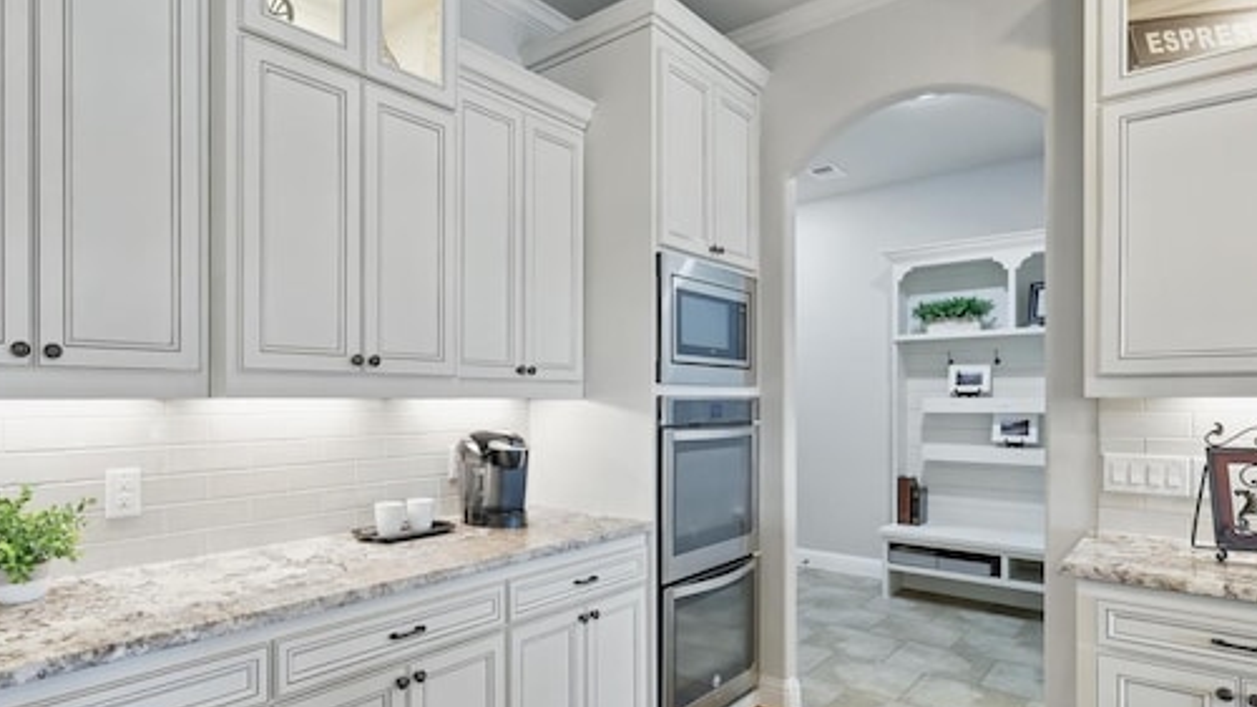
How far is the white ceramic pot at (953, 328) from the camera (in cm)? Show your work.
Endpoints: (924, 328), (981, 326)
Real size ≈ 38.8 cm
Size in the image = √((981 - 924)² + (328 - 326)²) = 57 px
Focal length ≈ 750 px
Depth = focal length × real size / size in the image = 750 × 38.8 / 57 = 510.5 cm
